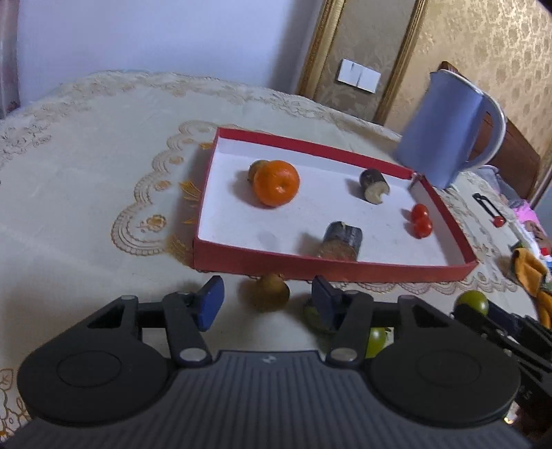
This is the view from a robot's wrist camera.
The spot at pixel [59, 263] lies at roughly 152 millimeters from the camera.
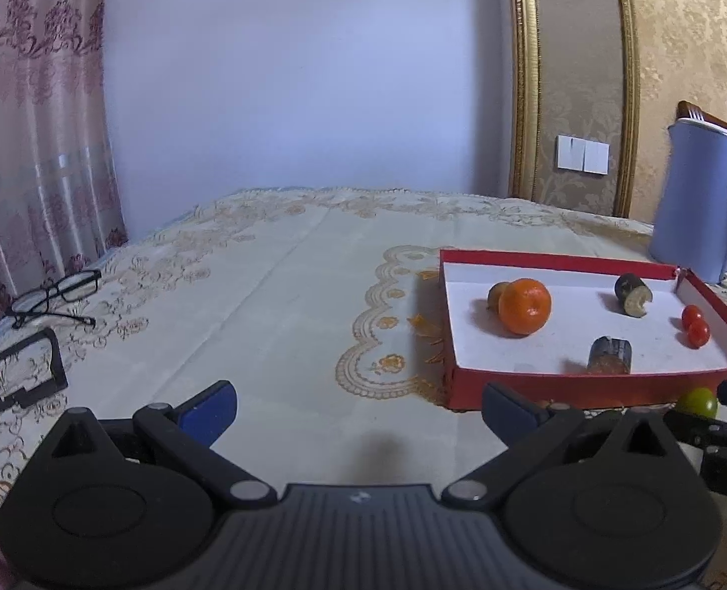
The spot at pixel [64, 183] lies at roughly 824 millimeters from the camera.
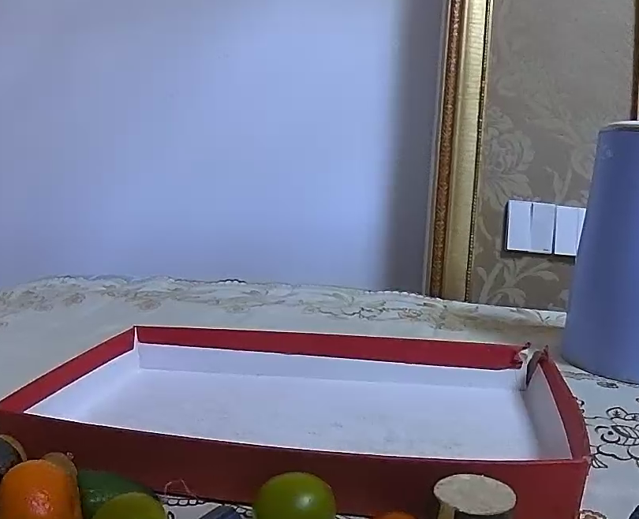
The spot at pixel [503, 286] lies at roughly 1038 millimeters from the camera.
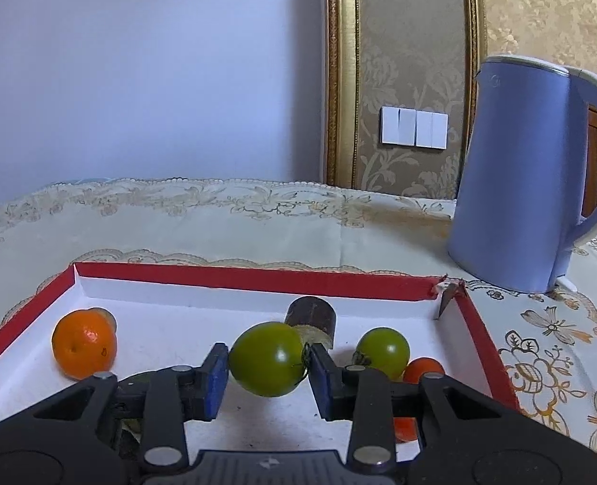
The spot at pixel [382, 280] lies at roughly 267 millimeters from the camera.
